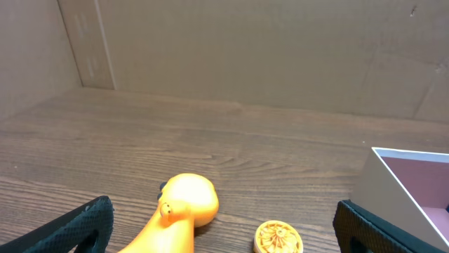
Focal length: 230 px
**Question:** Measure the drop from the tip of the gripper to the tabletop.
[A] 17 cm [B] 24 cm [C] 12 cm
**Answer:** [A]

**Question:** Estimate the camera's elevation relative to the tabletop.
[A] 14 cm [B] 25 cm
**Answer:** [B]

